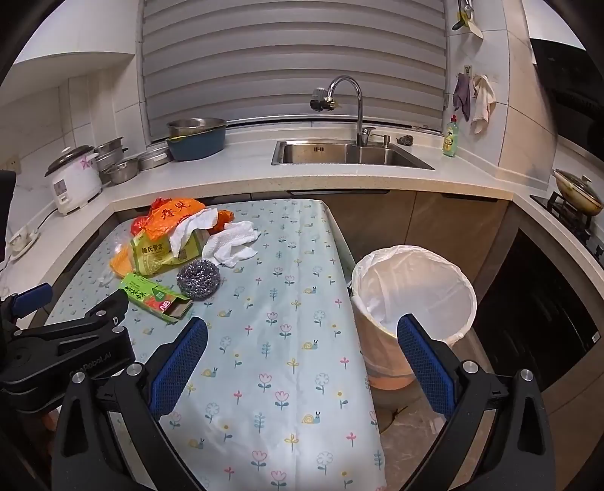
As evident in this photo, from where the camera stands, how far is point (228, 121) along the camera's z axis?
1016 millimetres

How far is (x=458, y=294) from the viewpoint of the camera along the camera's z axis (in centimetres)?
40.5

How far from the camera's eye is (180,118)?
96.3 cm

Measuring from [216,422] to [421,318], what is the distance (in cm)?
50.1

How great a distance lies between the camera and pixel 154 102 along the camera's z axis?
0.87m

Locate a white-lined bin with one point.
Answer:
[413,298]

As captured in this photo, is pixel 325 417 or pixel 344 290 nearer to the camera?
pixel 325 417

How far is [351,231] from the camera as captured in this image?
740 mm

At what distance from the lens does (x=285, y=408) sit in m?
0.22

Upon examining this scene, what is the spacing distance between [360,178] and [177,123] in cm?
84.7

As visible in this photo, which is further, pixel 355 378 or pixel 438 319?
pixel 438 319

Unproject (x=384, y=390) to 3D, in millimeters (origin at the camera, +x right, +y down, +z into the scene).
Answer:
(194, 329, 473)

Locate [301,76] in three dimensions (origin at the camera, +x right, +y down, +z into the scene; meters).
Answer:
(-0.012, -0.858, 0.899)

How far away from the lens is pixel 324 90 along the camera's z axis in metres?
0.73

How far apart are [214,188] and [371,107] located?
3.040 ft

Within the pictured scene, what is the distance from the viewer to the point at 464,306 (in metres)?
0.37

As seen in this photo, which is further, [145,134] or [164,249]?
[145,134]

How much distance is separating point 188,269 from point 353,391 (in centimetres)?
30.6
